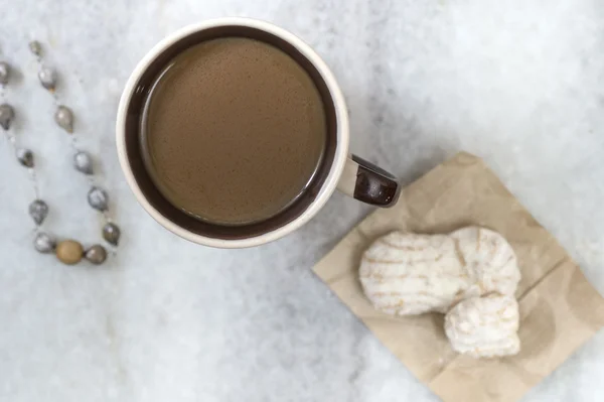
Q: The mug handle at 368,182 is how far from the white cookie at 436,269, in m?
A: Around 0.076m, point to point.
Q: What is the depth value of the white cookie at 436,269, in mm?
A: 411mm, roughly.
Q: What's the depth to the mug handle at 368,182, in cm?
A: Depth: 35.3cm.
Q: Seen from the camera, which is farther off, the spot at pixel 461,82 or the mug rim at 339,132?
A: the spot at pixel 461,82
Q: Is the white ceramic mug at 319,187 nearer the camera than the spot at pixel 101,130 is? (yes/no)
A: yes
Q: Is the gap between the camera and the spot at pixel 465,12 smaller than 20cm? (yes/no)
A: no
